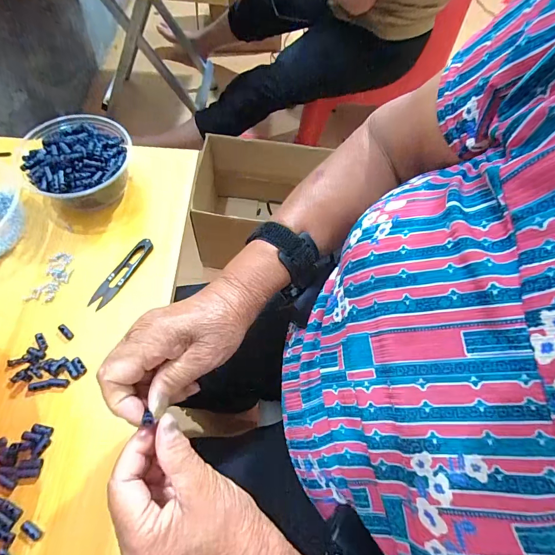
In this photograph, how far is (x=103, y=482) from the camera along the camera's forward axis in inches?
13.42

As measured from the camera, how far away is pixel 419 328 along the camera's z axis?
20.3 centimetres

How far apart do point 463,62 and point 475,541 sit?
0.909 feet

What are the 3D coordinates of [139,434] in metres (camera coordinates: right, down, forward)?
(-0.098, 0.111, 0.252)

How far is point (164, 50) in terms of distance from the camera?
141.2cm

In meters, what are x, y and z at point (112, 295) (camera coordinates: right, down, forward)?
(-0.192, 0.021, 0.414)

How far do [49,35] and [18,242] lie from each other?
90.9 cm

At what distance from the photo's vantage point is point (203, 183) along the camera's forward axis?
97.5cm

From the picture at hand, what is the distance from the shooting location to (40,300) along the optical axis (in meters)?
0.402

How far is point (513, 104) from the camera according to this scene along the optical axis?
19.2 centimetres

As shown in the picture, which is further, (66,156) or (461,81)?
(66,156)

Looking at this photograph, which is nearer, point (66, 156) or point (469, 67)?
point (469, 67)

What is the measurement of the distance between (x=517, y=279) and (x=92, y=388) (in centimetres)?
38.2

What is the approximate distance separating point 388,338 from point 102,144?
1.334ft

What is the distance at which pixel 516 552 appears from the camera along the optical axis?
155 millimetres

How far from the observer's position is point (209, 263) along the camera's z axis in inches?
38.97

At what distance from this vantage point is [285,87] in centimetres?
98.4

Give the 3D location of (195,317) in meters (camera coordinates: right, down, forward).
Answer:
(-0.060, 0.029, 0.261)

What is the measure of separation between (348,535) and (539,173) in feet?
0.873

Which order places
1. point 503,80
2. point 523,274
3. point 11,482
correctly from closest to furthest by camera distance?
1. point 523,274
2. point 503,80
3. point 11,482

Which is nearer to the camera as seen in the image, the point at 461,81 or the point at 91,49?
the point at 461,81

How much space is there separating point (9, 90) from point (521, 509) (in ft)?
4.076

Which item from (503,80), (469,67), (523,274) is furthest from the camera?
(469,67)
